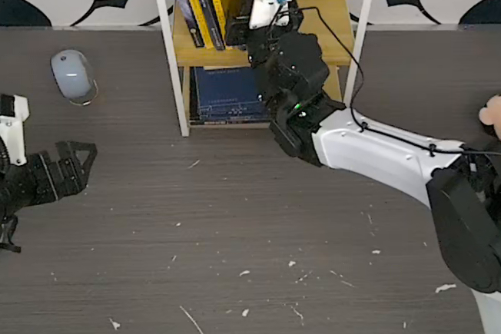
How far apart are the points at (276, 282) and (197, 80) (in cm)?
37.9
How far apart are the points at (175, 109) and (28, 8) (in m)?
0.469
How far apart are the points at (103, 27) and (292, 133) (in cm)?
67.6
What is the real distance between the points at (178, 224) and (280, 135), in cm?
31.4
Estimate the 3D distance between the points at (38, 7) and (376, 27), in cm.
73.3
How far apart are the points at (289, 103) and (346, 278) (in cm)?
35.3
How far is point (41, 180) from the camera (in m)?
0.715
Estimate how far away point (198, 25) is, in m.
0.885
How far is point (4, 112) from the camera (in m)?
0.716
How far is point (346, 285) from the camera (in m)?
0.893
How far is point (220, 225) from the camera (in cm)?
96.0
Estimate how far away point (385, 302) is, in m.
0.881
